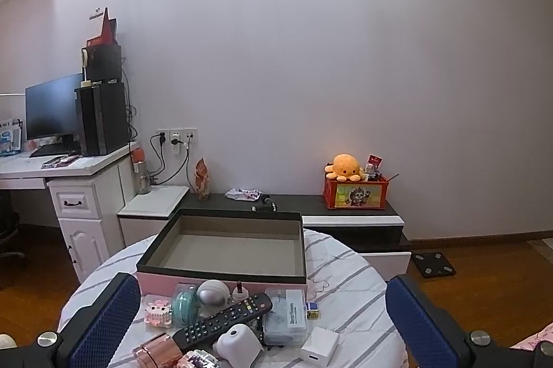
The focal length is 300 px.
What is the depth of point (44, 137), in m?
1.514
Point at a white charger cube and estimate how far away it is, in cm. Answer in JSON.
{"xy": [319, 346], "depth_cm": 34.3}
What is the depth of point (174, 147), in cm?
167.0
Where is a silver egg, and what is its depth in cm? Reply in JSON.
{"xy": [213, 292], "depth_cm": 40.5}
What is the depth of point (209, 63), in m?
1.494
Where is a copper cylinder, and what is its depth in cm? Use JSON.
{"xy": [155, 353], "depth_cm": 30.9}
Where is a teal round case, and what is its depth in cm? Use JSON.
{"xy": [186, 306], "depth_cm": 40.3}
